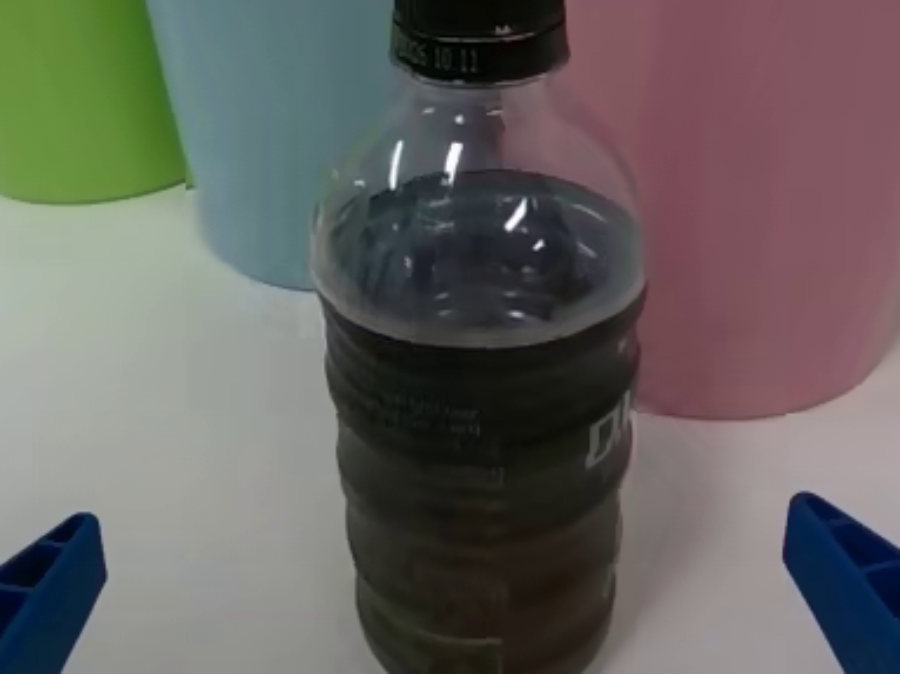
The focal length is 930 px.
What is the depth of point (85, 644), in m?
0.25
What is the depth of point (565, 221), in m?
0.17
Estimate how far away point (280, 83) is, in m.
0.34
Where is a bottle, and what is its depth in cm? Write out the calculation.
Location: (482, 292)
Edges: (325, 313), (637, 313)
Span in the image = 637 − 325 = 312 px
Physical span ≈ 6.0 cm
Depth = focal length × physical span / span in the image = 930 × 6.0 / 312 = 17.9 cm
